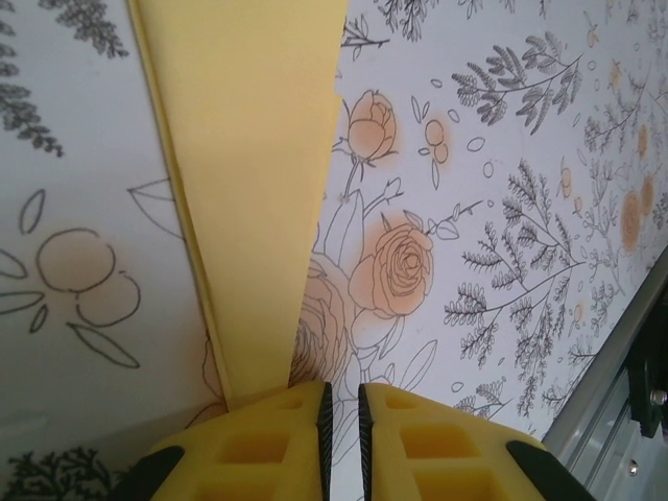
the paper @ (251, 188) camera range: 8.1 cm
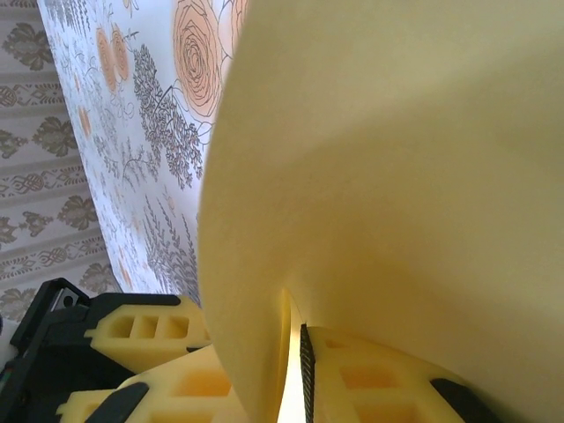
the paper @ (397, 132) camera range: 5.8 cm
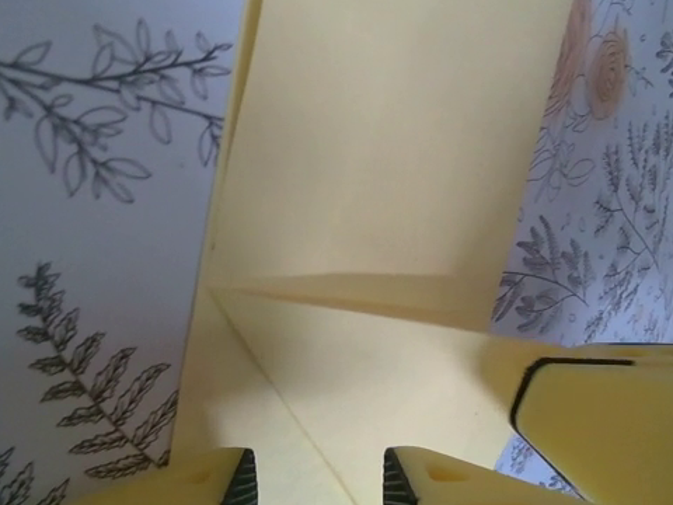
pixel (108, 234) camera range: 7.4 cm
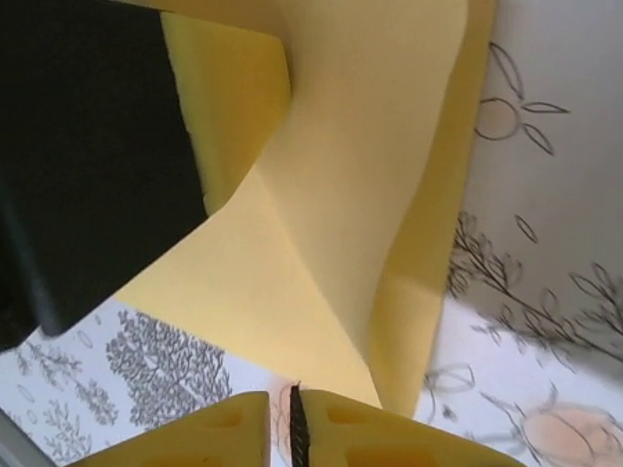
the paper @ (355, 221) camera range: 12.2 cm
